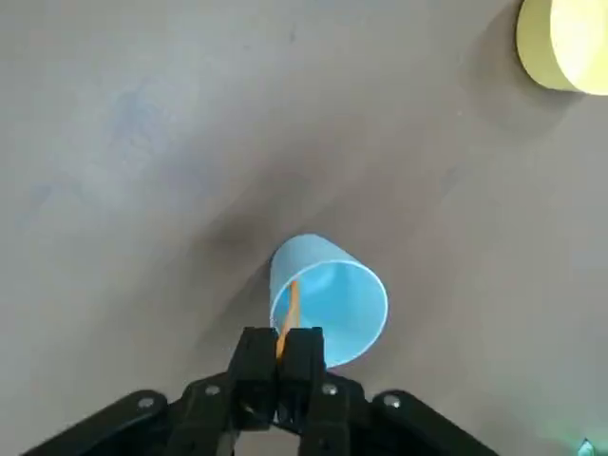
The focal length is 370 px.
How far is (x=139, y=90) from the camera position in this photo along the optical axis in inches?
9.70

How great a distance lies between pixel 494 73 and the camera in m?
0.315

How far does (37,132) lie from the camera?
236mm

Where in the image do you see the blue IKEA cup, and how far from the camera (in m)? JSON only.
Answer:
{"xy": [328, 300], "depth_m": 0.296}

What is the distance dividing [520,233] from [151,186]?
13.36 inches

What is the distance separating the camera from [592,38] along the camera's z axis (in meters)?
0.326

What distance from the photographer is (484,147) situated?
329 millimetres

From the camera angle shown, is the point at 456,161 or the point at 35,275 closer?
the point at 35,275

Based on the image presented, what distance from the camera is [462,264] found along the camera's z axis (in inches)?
13.83

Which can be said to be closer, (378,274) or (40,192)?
(40,192)

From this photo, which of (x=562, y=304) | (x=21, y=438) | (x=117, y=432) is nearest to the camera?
(x=117, y=432)

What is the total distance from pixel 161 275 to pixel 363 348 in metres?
0.158

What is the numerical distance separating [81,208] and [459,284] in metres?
0.328

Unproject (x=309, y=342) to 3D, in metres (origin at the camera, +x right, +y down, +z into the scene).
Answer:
(0.001, 0.040, 0.132)

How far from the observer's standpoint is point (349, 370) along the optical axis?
1.128ft

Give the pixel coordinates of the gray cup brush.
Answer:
(288, 318)

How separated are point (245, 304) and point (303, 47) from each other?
20.3 cm

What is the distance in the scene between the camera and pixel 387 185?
12.26 inches

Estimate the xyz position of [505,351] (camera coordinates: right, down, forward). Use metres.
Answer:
(0.215, 0.130, 0.395)
